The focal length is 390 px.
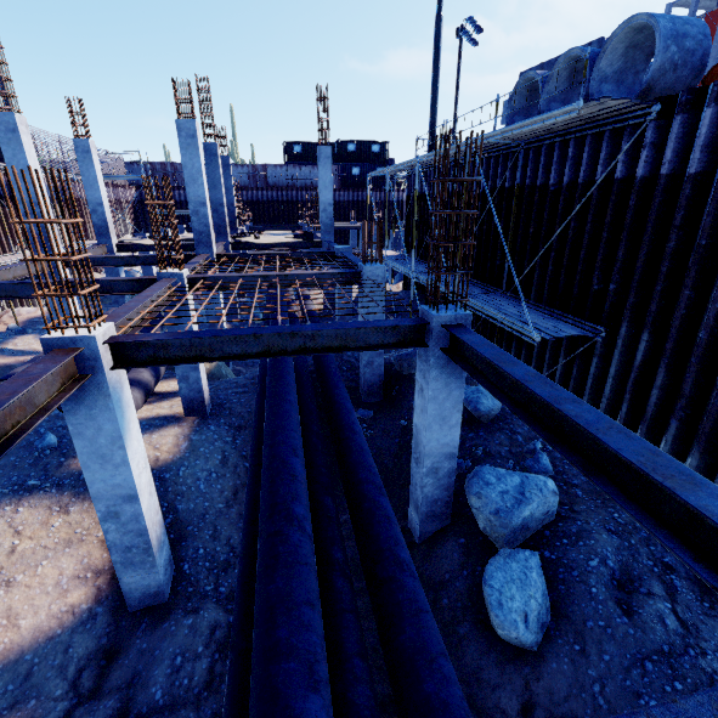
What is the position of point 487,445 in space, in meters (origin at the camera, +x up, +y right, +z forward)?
(-1.93, 2.90, 8.68)

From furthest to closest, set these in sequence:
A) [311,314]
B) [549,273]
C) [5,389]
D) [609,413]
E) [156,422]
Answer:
[311,314] > [156,422] > [549,273] > [609,413] > [5,389]

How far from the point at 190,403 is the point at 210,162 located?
12081mm

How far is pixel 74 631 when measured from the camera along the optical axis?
6.17 meters

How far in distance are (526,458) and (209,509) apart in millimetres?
6843

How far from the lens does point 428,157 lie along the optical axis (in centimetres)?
1352

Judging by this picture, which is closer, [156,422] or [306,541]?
[306,541]

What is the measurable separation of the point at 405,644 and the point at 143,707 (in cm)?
402

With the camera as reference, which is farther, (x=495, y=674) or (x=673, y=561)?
(x=673, y=561)

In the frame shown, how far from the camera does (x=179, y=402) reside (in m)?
11.8

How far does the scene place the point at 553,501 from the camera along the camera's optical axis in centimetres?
624

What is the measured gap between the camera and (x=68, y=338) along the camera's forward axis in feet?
15.7

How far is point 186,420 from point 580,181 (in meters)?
11.1

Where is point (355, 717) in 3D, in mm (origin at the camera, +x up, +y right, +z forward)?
(-3241, -30, 3495)

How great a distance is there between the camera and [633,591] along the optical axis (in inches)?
208

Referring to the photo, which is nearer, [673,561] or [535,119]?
[673,561]

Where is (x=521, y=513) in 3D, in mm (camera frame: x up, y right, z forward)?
(-2375, 2515, 5938)

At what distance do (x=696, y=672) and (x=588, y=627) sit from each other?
1.08 m

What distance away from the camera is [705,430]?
20.4ft

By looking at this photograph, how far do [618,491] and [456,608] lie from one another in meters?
4.08

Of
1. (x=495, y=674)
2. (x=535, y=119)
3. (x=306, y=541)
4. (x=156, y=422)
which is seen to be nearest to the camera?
(x=306, y=541)

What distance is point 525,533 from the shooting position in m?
6.20

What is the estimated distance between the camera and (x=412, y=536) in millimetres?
7472
